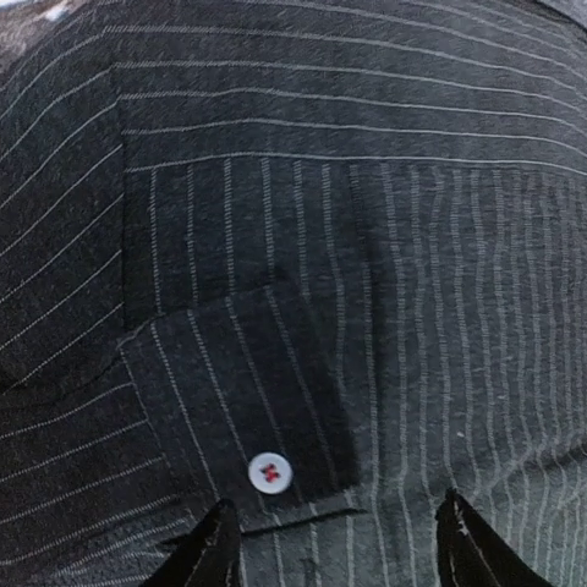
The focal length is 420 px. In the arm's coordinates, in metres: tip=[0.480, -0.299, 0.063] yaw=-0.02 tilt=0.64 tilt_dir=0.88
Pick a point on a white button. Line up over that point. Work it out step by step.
White button: at (270, 471)
Where the gripper would land: (282, 464)
Gap right in the image ≈ -0.004 m
Gap up in the image ≈ -0.002 m
Image right, in the arm's axes = (cos(yaw), sin(yaw)) = (cos(-0.02), sin(-0.02)) = (1.000, -0.020)
Image up, in the arm's axes = (-sin(yaw), cos(yaw)) = (0.020, 1.000)
Move = gap right × image right + gap up × image up = -0.004 × (1.000, -0.020) + (-0.002) × (0.020, 1.000) = (-0.004, -0.002) m
New position = tip + move = (0.480, -0.299) + (-0.004, -0.002) = (0.476, -0.301) m
Distance to move = √((-0.004)² + (-0.002)²) = 0.004 m
Lined up before the move (within 0.02 m)? 0.004 < 0.02, so yes
